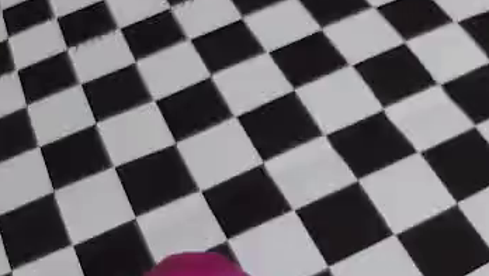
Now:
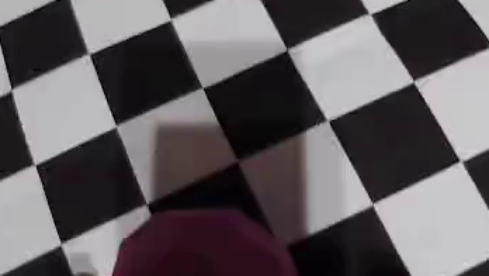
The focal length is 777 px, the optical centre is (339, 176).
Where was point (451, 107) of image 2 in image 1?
[387, 197]
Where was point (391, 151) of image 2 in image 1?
[341, 229]
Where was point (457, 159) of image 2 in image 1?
[392, 233]
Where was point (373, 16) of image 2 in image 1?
[327, 136]
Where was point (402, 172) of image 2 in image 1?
[350, 243]
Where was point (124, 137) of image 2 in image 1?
[142, 225]
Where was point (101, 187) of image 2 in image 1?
[125, 260]
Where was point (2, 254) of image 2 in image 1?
out of view
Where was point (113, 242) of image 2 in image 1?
out of view
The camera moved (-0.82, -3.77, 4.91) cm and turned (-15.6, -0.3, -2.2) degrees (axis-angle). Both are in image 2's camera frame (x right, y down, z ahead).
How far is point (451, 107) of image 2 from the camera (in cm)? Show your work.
Same point in image 1: (387, 197)
Lens distortion: small
Without the rotation = (387, 197) rotated by (15.6, 0.3, 2.2) degrees = (396, -16)
Disparity in y = -16 − 107 = -123 px
Pixels from centre = -16 − 176 = -192 px
Depth = (focal length × move down − pixels from centre × move ahead) ÷ disparity = (777 × (-3.77) − (-192) × 4.91) ÷ (-123) = (-2929.29 − (-942.72)) ÷ (-123) = -1986.57 ÷ (-123) = 16.2 cm
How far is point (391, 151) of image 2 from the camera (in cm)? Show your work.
Same point in image 1: (341, 229)
Lens distortion: small
Without the rotation = (341, 229) rotated by (15.6, 0.3, 2.2) degrees = (347, 15)
Disparity in y = 15 − 151 = -136 px
Pixels from centre = 15 − 176 = -161 px
Depth = (focal length × move down − pixels from centre × move ahead) ÷ disparity = (777 × (-3.77) − (-161) × 4.91) ÷ (-136) = (-2929.29 − (-790.51)) ÷ (-136) = -2138.78 ÷ (-136) = 15.7 cm
